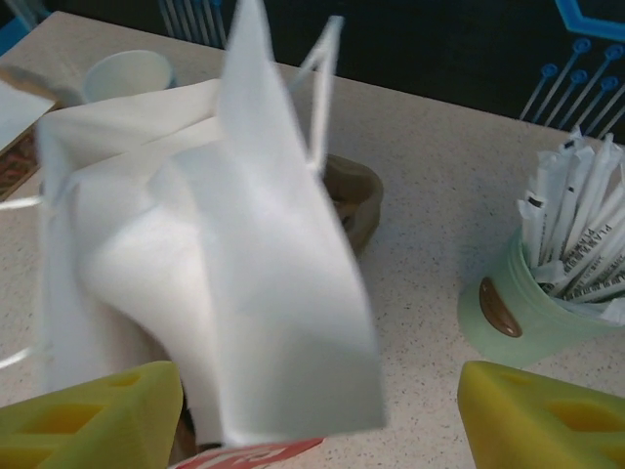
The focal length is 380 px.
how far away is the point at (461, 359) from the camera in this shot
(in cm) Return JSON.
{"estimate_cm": 40.9}
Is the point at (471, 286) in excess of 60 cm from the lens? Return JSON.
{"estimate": false}
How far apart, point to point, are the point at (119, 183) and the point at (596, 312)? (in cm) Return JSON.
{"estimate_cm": 33.1}
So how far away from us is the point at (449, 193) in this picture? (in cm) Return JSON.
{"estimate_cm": 51.2}
